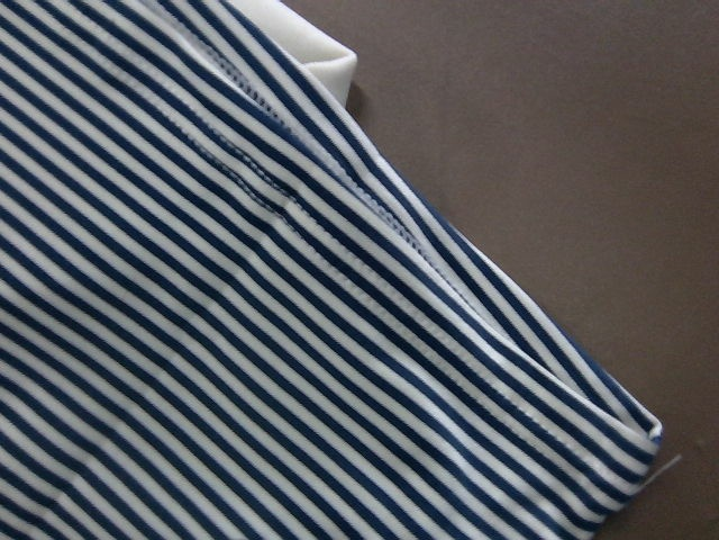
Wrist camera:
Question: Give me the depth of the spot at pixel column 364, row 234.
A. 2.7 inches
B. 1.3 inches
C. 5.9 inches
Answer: C

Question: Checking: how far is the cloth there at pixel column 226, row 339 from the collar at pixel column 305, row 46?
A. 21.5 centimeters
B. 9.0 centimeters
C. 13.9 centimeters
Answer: B

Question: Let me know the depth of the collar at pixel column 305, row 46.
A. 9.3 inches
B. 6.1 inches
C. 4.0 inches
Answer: B

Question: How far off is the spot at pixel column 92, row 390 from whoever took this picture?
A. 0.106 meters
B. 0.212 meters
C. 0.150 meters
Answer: C

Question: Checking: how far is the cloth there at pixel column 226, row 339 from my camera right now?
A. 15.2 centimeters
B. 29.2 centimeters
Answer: A

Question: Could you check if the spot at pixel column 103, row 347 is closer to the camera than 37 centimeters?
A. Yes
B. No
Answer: A

